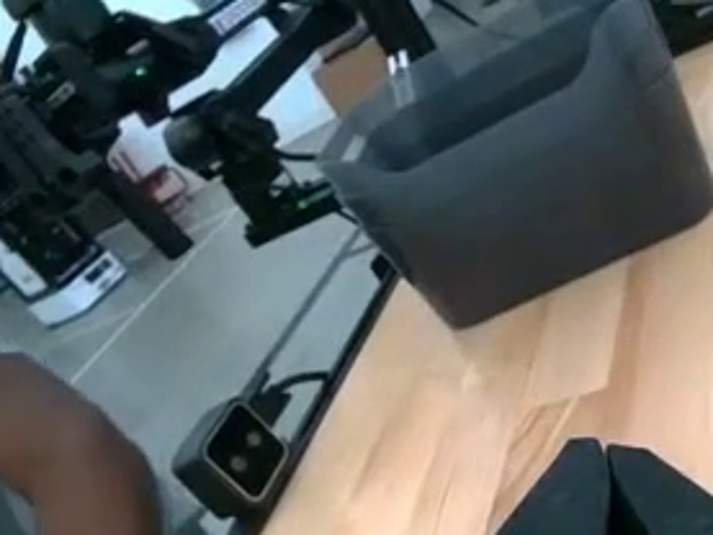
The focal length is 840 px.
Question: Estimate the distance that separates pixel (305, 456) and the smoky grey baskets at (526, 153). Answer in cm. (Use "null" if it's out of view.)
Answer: 20.9

